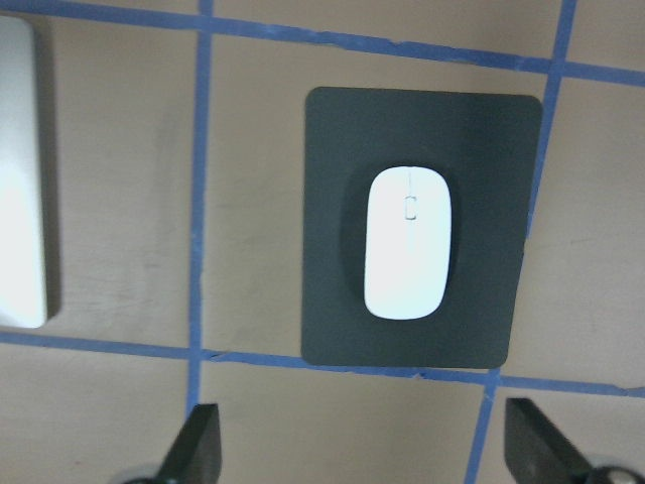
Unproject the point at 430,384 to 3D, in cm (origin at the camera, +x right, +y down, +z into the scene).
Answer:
(8.5, 11.3, 37.3)

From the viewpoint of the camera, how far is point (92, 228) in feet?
1.091

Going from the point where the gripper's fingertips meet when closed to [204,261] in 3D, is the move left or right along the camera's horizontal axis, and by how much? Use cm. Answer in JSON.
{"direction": "left", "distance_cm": 10.0}

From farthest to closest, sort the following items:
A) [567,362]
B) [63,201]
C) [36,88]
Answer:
1. [567,362]
2. [63,201]
3. [36,88]

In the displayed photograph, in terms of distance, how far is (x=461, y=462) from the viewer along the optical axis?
1.290 ft

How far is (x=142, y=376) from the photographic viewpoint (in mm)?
363

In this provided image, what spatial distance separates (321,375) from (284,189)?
0.491ft

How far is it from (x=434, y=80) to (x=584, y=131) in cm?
11.2

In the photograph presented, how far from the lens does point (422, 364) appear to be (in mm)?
368

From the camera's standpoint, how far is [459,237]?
342mm

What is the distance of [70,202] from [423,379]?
0.968ft

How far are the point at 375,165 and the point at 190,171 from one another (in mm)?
128

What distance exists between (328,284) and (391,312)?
1.99 inches

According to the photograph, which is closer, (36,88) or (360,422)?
(36,88)

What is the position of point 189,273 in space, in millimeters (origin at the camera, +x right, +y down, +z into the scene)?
(-98, 22, 343)

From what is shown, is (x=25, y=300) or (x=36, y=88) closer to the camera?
(x=36, y=88)

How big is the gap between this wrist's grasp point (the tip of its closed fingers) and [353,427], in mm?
239

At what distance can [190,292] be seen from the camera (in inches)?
13.67

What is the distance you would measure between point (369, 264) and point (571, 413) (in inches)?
8.78

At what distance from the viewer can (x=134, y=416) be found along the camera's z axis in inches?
14.66

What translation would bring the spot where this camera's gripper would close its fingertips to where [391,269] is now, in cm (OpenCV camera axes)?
(3.5, -4.0, 16.3)

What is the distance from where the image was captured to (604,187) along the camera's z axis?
1.105 feet

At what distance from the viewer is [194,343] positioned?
1.173 ft

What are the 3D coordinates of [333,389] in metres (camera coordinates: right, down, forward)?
(0.007, 0.116, 0.372)

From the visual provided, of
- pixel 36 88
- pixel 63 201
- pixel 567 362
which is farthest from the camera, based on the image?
pixel 567 362

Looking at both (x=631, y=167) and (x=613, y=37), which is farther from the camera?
(x=631, y=167)

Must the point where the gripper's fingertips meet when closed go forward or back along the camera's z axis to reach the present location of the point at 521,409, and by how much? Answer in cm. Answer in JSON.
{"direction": "back", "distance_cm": 2.6}
